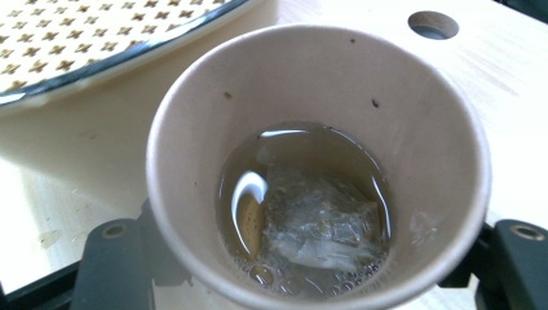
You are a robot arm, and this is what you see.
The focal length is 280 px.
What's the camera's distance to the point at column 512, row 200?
7.3in
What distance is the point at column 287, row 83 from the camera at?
4.7in
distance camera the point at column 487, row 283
2.6in
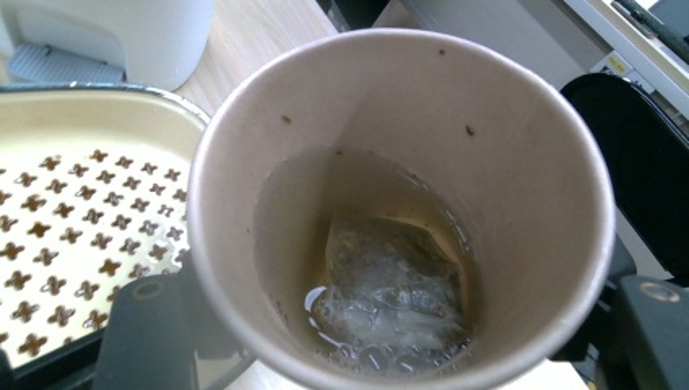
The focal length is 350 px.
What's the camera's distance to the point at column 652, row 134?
26.7in
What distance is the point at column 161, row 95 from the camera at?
6.7in
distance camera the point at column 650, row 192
28.3in
